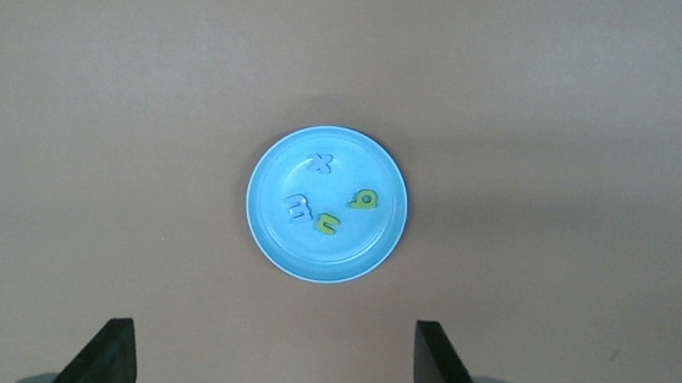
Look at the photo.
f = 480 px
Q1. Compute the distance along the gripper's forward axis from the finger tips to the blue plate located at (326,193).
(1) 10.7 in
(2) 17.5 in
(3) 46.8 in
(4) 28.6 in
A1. (2) 17.5 in

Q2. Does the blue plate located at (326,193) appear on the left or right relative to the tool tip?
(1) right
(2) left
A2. (1) right

